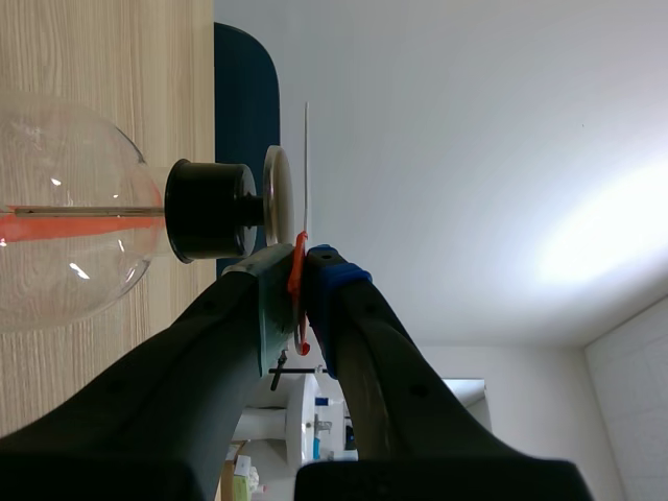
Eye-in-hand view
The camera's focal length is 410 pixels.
Prompt: I'd like the distance from the camera to the metal top disc @ (278, 198).
Response: About 0.5 ft.

Prompt: For this image, determine the depth of the point at (496, 221).
Response: 4.9 ft.

Prompt: Distance from the metal top disc @ (278, 198) to the point at (646, 176)?
Response: That's roughly 5.1 ft.

Prompt: depth check: the black stopper @ (209, 209) vs the point at (327, 196), which is farther
Response: The farther one is the point at (327, 196).

Prompt: Along the viewing direction, how far away is the point at (488, 101)?
Response: 3.6 ft.

